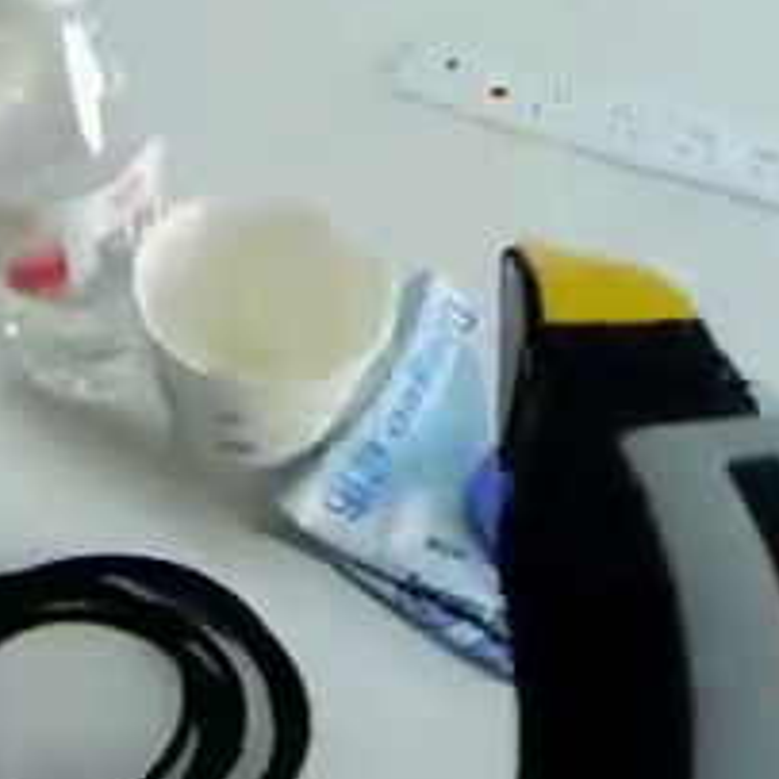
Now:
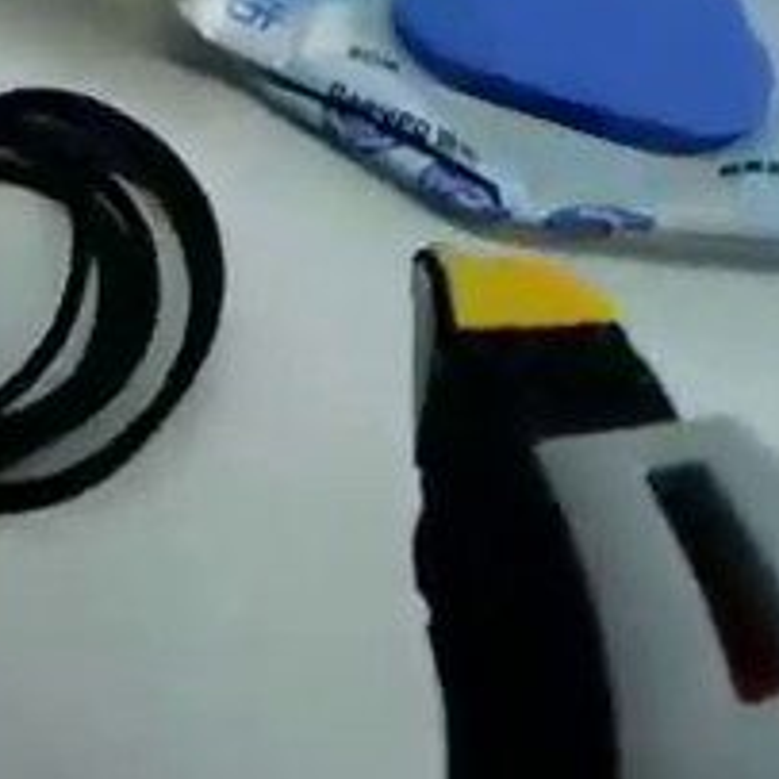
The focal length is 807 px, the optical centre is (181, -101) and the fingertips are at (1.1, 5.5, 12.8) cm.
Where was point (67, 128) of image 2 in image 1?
[167, 595]
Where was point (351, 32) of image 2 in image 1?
[430, 522]
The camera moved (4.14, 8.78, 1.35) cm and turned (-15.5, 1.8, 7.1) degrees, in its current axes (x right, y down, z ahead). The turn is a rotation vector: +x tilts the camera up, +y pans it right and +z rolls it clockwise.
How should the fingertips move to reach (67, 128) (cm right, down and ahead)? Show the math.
Match in image 1: (167, 595)
Lens distortion: too large to triangulate
Depth by eye ≈ 19.8 cm
Right of the camera ≈ -2.9 cm
Down from the camera ≈ 5.8 cm
Offset = (right, down, depth) - fingertips = (-2.9, 5.8, 19.8) - (1.1, 5.5, 12.8) = (-4.0, 0.3, 7.0) cm
Between the fingers? no
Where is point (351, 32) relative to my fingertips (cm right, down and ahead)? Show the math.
Match in image 1: (430, 522)
Lens distortion: too large to triangulate
Depth by eye ≈ 21.2 cm
Right of the camera ≈ 4.6 cm
Down from the camera ≈ 3.6 cm
Offset = (right, down, depth) - fingertips = (4.6, 3.6, 21.2) - (1.1, 5.5, 12.8) = (3.5, -1.9, 8.4) cm
Between the fingers? no
